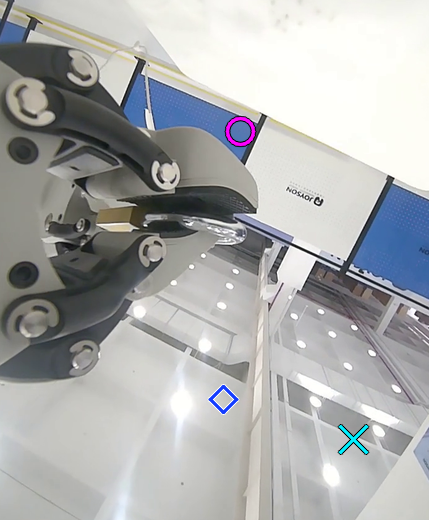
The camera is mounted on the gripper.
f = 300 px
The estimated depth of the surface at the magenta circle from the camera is 300 centimeters.
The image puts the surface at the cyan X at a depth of 746 centimeters.
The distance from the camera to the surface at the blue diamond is 788 centimeters.
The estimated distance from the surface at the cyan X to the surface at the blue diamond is 332 centimeters.
